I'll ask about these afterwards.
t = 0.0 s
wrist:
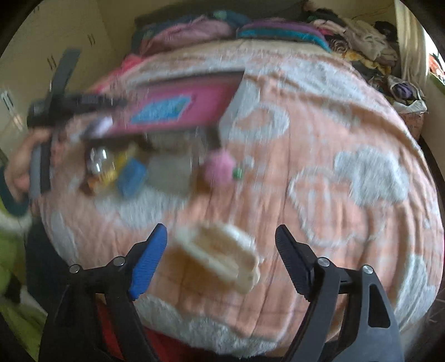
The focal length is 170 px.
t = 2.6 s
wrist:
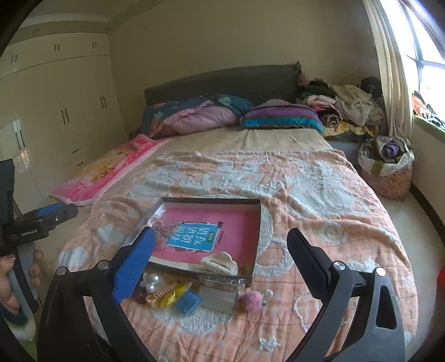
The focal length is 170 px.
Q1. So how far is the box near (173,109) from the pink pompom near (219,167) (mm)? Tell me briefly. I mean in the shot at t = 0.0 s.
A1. The distance is about 197 mm.

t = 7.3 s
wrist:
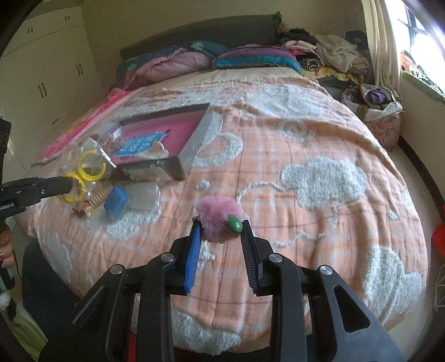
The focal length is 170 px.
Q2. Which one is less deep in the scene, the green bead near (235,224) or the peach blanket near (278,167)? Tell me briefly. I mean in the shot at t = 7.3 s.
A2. Pretty sure it's the green bead.

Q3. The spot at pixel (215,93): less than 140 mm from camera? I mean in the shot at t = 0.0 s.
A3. No.

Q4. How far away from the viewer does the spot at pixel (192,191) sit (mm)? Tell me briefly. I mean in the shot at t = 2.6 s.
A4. That's 571 mm.

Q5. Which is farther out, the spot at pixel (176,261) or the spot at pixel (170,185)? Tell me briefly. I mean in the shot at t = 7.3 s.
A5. Probably the spot at pixel (170,185).

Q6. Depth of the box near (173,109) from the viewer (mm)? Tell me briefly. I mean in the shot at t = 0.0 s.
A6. About 288 mm.

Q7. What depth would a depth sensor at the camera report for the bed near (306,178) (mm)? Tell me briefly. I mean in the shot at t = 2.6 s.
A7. It's about 546 mm away.

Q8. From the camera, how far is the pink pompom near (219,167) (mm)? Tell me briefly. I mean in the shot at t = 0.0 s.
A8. Estimated at 161 mm.

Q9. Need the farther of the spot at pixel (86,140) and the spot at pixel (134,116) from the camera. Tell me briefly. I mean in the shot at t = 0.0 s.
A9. The spot at pixel (134,116) is deeper.

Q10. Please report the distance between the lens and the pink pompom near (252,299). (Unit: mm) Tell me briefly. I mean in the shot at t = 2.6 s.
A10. 221 mm, roughly.

